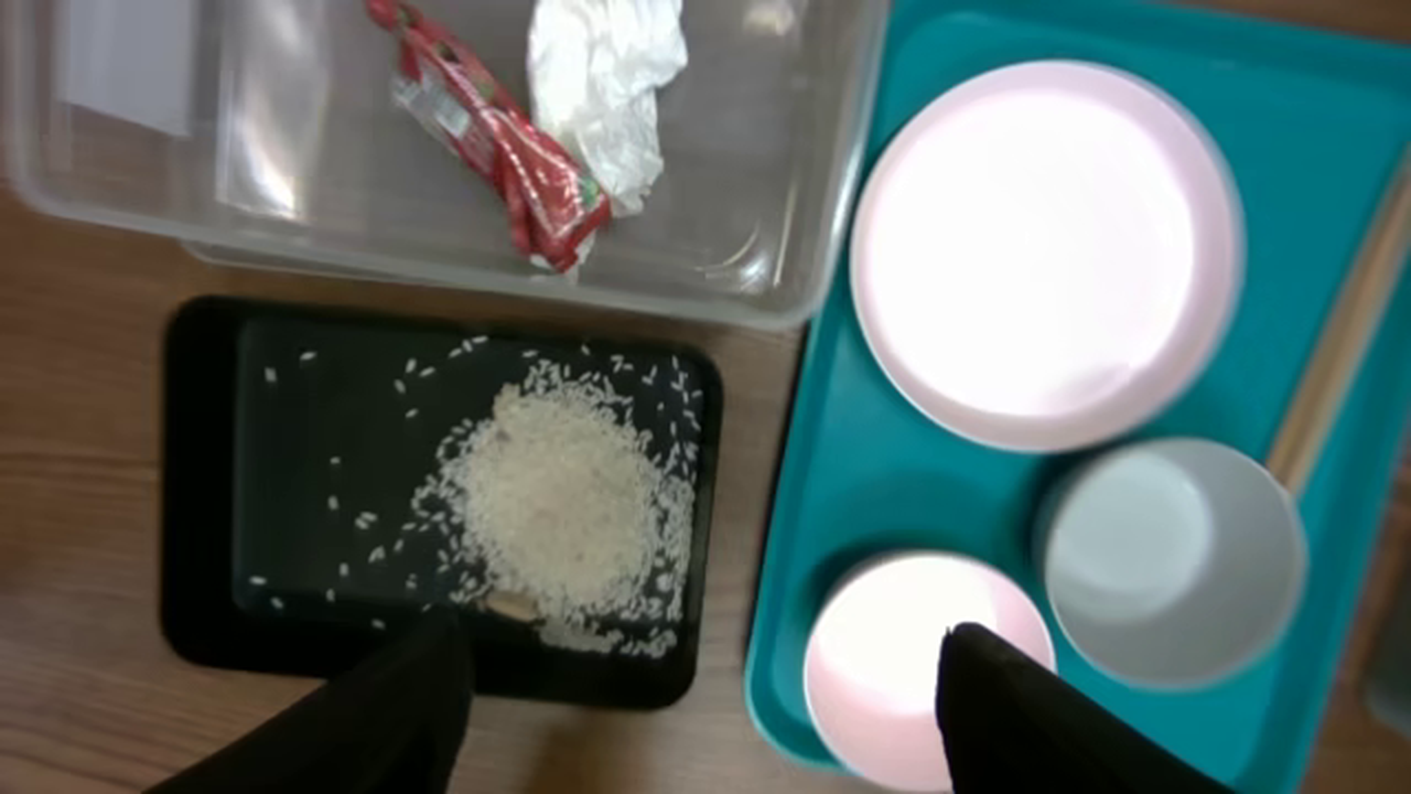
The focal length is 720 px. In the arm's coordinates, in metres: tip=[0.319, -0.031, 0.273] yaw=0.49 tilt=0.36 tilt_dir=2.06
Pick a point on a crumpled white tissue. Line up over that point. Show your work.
Crumpled white tissue: at (600, 80)
Where the gripper would land: (705, 412)
Gap right in the picture ≈ -0.050 m
Gap up in the picture ≈ 0.156 m
Picture right, in the arm's axes = (cos(yaw), sin(yaw)) = (cos(0.49), sin(0.49)) = (0.882, 0.471)
Picture up, in the arm's axes = (-sin(yaw), cos(yaw)) = (-0.471, 0.882)
Move = gap right × picture right + gap up × picture up = -0.050 × (0.882, 0.471) + 0.156 × (-0.471, 0.882) = (-0.118, 0.114) m
Goal = tip + move = (0.319, -0.031) + (-0.118, 0.114) = (0.201, 0.083) m
Distance to move = √((-0.118)² + 0.114²) = 0.164 m
Already lined up (within 0.02 m)? 0.164 ≥ 0.02, so no
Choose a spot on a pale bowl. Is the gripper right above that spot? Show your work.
Pale bowl: at (1169, 550)
Where the gripper would land: (705, 412)
Gap right in the picture ≈ 0.247 m
Gap up in the picture ≈ -0.072 m
Picture right, in the arm's axes = (cos(yaw), sin(yaw)) = (cos(0.49), sin(0.49)) = (0.882, 0.471)
Picture up, in the arm's axes = (-sin(yaw), cos(yaw)) = (-0.471, 0.882)
Move = gap right × picture right + gap up × picture up = 0.247 × (0.882, 0.471) + (-0.072) × (-0.471, 0.882) = (0.252, 0.053) m
Goal = tip + move = (0.319, -0.031) + (0.252, 0.053) = (0.571, 0.022) m
Distance to move = √(0.252² + 0.053²) = 0.258 m
Lined up (within 0.02 m)? 0.258 ≥ 0.02, so no
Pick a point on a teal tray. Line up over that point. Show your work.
Teal tray: at (847, 497)
Where the gripper would land: (705, 412)
Gap right in the picture ≈ 0.075 m
Gap up in the picture ≈ -0.046 m
Picture right, in the arm's axes = (cos(yaw), sin(yaw)) = (cos(0.49), sin(0.49)) = (0.882, 0.471)
Picture up, in the arm's axes = (-sin(yaw), cos(yaw)) = (-0.471, 0.882)
Move = gap right × picture right + gap up × picture up = 0.075 × (0.882, 0.471) + (-0.046) × (-0.471, 0.882) = (0.088, -0.005) m
Goal = tip + move = (0.319, -0.031) + (0.088, -0.005) = (0.407, -0.036) m
Distance to move = √(0.088² + (-0.005)²) = 0.088 m
Already lined up (within 0.02 m)? 0.088 ≥ 0.02, so no
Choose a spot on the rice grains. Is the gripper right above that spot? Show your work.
Rice grains: at (565, 497)
Where the gripper would land: (705, 412)
Gap right in the picture ≈ -0.074 m
Gap up in the picture ≈ -0.047 m
Picture right, in the arm's axes = (cos(yaw), sin(yaw)) = (cos(0.49), sin(0.49)) = (0.882, 0.471)
Picture up, in the arm's axes = (-sin(yaw), cos(yaw)) = (-0.471, 0.882)
Move = gap right × picture right + gap up × picture up = -0.074 × (0.882, 0.471) + (-0.047) × (-0.471, 0.882) = (-0.043, -0.076) m
Goal = tip + move = (0.319, -0.031) + (-0.043, -0.076) = (0.276, -0.107) m
Distance to move = √((-0.043)² + (-0.076)²) = 0.087 m
Lined up (within 0.02 m)? 0.087 ≥ 0.02, so no
